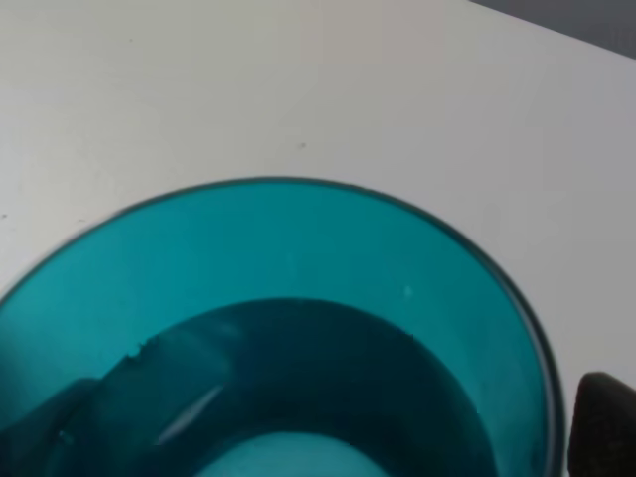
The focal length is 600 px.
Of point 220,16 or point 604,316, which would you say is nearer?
point 604,316

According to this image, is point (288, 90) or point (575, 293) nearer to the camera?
point (575, 293)

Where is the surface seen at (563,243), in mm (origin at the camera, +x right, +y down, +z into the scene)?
(90, 1, 225)

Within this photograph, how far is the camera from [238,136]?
0.277 m

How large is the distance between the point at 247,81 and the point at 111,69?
0.245 ft

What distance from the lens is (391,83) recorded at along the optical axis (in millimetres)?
300

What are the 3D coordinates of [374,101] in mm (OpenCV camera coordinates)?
(26, -66, 291)

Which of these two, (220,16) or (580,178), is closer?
(580,178)

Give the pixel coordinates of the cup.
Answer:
(289, 329)

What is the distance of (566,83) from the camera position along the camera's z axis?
0.963 ft

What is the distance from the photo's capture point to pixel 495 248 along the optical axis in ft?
0.736

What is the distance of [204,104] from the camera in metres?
0.295

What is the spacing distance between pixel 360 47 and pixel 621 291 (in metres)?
0.186

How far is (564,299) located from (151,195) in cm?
16.4

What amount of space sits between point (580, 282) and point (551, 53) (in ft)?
0.496

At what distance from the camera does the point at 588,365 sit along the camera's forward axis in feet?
0.621

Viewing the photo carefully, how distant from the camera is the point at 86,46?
33.7 centimetres

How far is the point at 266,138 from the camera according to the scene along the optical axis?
275mm
